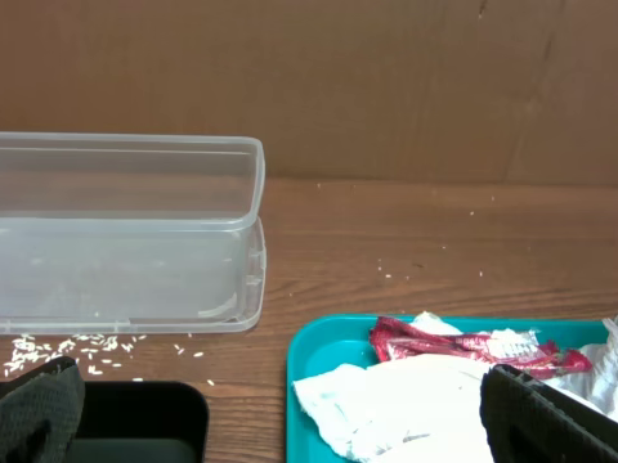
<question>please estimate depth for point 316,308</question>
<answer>37.0 centimeters</answer>
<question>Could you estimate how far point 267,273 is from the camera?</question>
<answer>41.2 centimeters</answer>
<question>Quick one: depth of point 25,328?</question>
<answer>31.4 centimeters</answer>
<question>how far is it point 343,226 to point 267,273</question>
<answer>12.5 centimeters</answer>
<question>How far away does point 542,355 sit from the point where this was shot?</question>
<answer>30.8 centimeters</answer>
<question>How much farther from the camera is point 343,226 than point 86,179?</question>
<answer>6.8 centimeters</answer>
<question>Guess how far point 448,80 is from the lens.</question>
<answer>55.1 centimeters</answer>
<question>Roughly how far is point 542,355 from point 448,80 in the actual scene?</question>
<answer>37.5 centimeters</answer>
